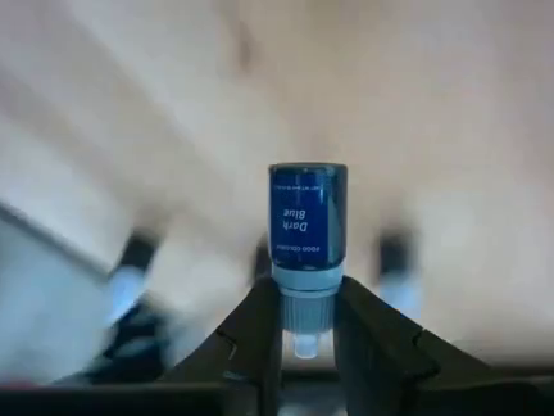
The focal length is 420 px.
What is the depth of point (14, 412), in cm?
3.5
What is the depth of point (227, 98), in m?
0.147
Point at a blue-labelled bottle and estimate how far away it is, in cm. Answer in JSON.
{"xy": [307, 185], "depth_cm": 8.4}
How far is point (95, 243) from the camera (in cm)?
25.0
